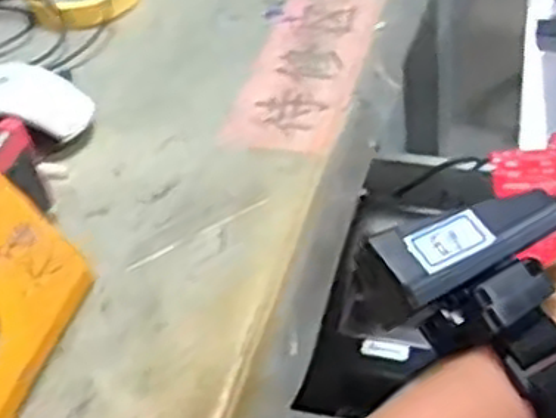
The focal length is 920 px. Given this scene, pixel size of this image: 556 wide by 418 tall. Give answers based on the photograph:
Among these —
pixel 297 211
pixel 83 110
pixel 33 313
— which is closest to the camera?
pixel 33 313

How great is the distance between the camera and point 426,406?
0.291 metres

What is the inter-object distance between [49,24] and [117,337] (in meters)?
0.324

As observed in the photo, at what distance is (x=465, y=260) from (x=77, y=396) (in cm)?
27.0

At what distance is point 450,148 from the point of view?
1694 millimetres

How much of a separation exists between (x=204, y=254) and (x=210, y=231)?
0.017 meters

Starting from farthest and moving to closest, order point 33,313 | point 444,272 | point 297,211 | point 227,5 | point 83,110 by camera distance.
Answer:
1. point 227,5
2. point 83,110
3. point 297,211
4. point 33,313
5. point 444,272

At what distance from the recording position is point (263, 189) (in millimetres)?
583

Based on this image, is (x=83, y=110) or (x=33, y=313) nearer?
(x=33, y=313)

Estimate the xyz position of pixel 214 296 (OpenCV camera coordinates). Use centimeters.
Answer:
(-3.5, 4.9, 53.8)

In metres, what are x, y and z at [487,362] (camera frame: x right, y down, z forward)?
(0.067, 0.048, 0.294)

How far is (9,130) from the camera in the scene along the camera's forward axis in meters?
0.547

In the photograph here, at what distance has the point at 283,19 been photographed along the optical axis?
0.735 metres

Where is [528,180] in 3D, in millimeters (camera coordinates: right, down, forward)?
(198, -22, 715)

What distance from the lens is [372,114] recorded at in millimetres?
658

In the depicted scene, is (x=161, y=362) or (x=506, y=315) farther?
(x=161, y=362)

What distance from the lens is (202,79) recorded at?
682mm

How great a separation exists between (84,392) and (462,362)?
0.260 meters

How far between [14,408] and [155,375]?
0.232ft

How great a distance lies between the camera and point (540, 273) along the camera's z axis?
30.4cm

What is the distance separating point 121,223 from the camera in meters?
0.585

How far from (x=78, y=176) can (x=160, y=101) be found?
86 millimetres

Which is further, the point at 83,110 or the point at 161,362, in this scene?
the point at 83,110
